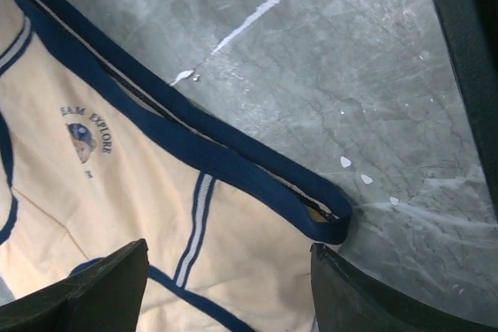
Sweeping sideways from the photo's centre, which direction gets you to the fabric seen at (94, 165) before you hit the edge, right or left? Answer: Left
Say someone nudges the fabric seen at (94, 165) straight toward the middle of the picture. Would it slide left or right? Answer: Right
